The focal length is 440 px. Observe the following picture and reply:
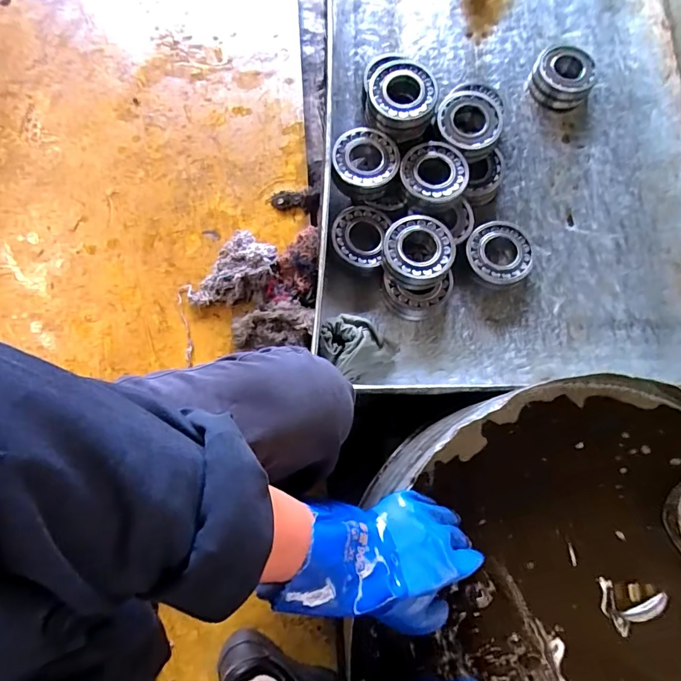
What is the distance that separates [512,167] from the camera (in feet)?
2.59

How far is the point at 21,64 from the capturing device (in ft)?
3.42

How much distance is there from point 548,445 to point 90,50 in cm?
133.2

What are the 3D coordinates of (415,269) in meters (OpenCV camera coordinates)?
(0.116, -0.110, 0.682)

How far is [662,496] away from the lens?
1.688 feet

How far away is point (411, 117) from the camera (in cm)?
69.3

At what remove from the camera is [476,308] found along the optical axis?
0.75 m

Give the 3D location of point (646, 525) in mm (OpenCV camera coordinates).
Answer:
(354, 214, 511)

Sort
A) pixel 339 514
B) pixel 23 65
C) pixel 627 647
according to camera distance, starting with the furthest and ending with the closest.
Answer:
1. pixel 23 65
2. pixel 627 647
3. pixel 339 514

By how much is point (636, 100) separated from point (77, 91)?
3.953 feet

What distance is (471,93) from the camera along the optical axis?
0.72 meters

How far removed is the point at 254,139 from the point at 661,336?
86.1cm

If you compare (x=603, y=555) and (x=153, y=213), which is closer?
(x=603, y=555)

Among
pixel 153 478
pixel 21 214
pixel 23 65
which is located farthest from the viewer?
pixel 23 65

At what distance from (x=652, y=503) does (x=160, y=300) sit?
0.85 meters

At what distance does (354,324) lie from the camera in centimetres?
67.4

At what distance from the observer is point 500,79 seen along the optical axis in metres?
0.82

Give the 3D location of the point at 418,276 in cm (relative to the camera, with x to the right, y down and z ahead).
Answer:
(12.0, -10.0, 68.1)

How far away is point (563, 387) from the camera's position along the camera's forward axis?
0.53m

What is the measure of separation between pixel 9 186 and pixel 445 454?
3.450ft

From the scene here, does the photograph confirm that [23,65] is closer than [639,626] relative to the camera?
No

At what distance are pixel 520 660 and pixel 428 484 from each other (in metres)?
0.20

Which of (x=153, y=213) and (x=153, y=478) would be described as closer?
(x=153, y=478)
